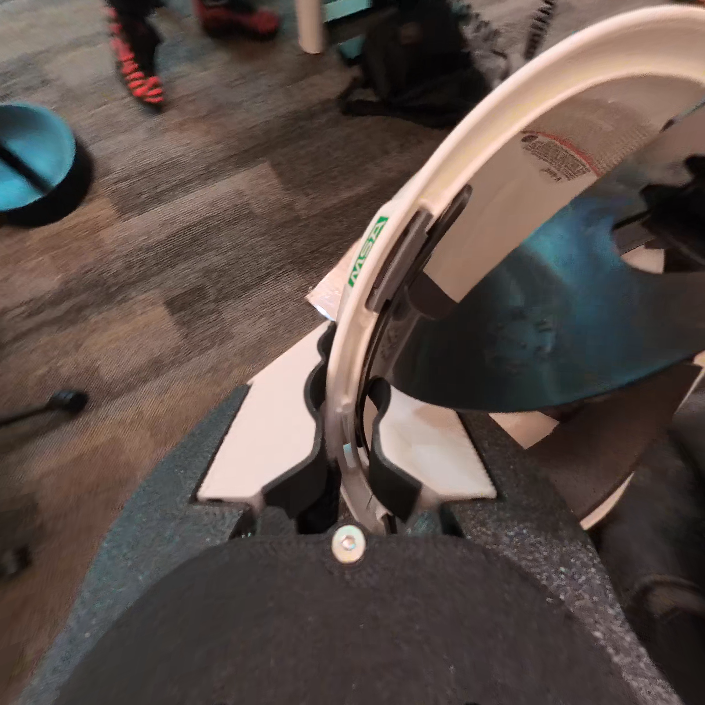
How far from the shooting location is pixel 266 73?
1076 millimetres

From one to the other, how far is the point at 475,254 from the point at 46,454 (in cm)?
113.4

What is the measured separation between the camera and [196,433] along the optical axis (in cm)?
7.7

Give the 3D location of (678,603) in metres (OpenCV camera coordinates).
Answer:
(0.261, 0.201, 0.236)

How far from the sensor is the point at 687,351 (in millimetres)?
57

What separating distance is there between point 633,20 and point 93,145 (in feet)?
4.66

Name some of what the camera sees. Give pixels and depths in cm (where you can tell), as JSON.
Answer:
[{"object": "white hard hat", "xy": [419, 183], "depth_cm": 8.0}, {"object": "printed sticker", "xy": [553, 156], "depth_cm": 11.1}, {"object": "clear plastic packet", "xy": [328, 301]}, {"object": "black bag", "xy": [412, 65], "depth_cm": 97.4}]

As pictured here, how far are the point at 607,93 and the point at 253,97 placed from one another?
1.35 meters

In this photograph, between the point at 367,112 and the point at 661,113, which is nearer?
the point at 661,113

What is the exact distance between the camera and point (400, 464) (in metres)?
0.07

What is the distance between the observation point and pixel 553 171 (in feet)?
0.39

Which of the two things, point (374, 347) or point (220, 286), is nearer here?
point (374, 347)

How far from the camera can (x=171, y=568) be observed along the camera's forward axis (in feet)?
0.17

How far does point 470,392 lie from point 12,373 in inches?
48.29

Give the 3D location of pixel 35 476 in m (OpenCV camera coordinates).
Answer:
(-0.833, 0.325, 0.777)

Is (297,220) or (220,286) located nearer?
(220,286)

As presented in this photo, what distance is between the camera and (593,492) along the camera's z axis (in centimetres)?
18.3

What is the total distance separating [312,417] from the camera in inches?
3.24
